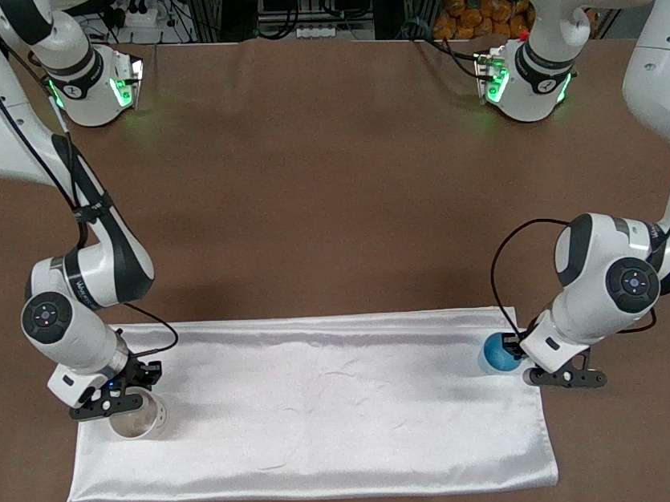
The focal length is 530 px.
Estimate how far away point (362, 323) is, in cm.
107.5
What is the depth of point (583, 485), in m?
0.978
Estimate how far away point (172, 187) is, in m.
1.219
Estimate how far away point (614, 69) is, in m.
1.308
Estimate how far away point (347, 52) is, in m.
1.320
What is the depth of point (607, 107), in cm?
126.8
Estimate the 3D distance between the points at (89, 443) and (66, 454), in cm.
5.5
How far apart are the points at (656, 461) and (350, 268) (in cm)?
68.8
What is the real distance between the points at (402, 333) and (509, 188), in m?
0.434
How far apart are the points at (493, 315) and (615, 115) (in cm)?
61.4
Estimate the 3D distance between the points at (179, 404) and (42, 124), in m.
0.572
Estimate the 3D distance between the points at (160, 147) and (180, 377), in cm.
55.6
